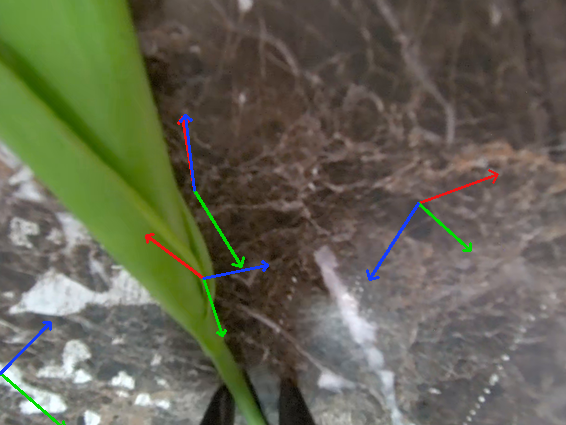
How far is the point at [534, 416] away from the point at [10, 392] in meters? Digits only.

0.153

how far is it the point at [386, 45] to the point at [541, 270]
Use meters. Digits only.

0.059

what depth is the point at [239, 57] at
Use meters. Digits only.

0.055

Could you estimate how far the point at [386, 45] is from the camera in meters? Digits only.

0.056

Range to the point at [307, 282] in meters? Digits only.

0.072

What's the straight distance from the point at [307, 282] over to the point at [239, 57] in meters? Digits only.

0.046

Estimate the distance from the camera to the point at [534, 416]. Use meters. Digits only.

0.094

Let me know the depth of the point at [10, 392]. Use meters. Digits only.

0.082

